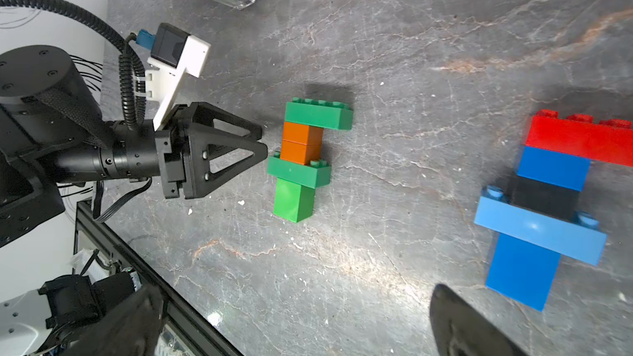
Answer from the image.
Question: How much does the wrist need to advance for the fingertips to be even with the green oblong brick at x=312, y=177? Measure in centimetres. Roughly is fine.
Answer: About 17cm.

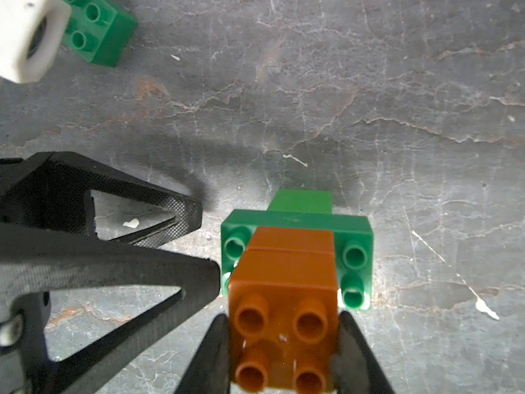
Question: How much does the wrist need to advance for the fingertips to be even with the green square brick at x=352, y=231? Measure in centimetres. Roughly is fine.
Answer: About 3cm.

